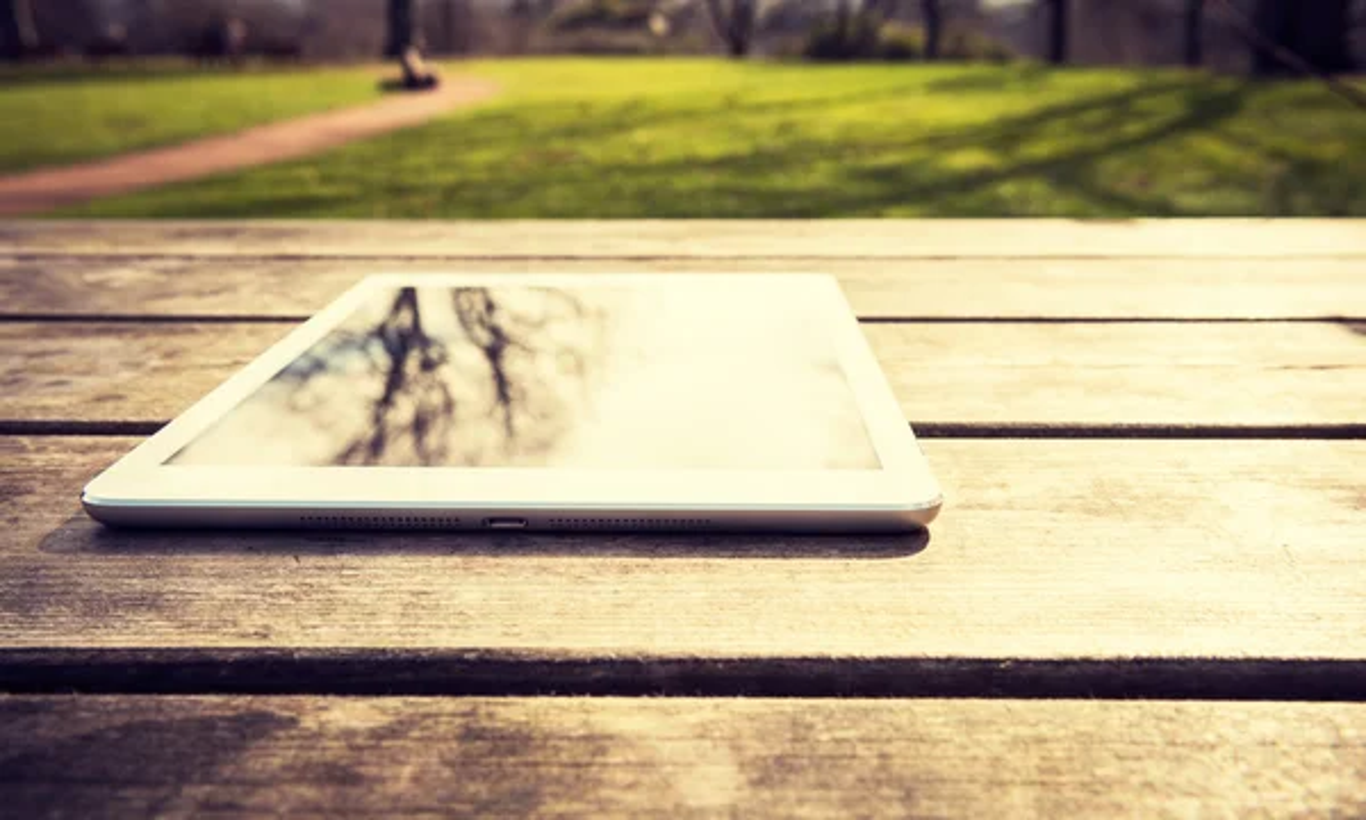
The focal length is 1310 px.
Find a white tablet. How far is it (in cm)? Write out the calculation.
Position in the image: (542, 417)
Edges: (85, 493), (898, 404)
Size in the image = sqrt((898 - 85)^2 + (493 - 404)^2) = 818 px
Physical size ≈ 17.6 cm
Distance from the camera = focal length * physical size / size in the image = 1310 * 17.6 / 818 = 28.2 cm
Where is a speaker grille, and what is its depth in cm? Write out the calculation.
Position in the image: (631, 525)
Edges: (547, 522), (711, 525)
Size in the image = sqrt((711 - 547)^2 + (525 - 522)^2) = 164 px
Physical size ≈ 3.2 cm
Distance from the camera = focal length * physical size / size in the image = 1310 * 3.2 / 164 = 25.6 cm
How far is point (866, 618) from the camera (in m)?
0.24
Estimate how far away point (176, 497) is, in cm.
25.8
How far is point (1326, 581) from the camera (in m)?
0.25
